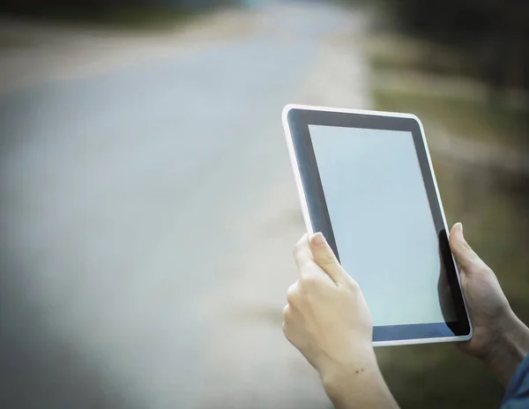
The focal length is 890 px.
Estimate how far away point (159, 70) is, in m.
1.125
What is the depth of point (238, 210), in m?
1.120
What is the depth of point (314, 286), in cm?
75.0
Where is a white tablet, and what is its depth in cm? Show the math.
Location: (380, 218)
Edges: (325, 108), (442, 341)
Size in pixels = √((442 - 325)² + (341 - 108)²) = 261 px
Actual size ≈ 24.5 cm
Depth = focal length × actual size / size in pixels = 890 × 24.5 / 261 = 83.5 cm
